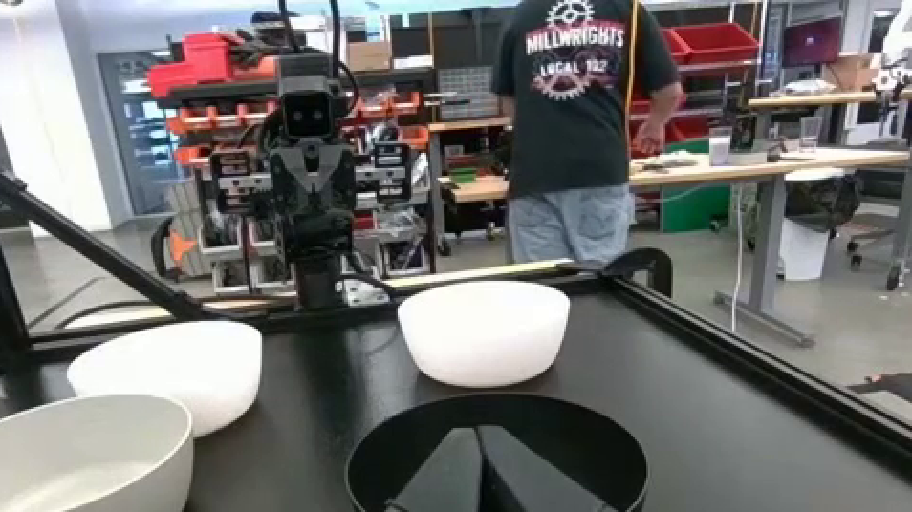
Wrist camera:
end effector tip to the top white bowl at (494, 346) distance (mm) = 428
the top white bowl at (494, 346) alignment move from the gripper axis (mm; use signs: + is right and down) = 57, 132
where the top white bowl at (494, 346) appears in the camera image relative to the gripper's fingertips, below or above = above
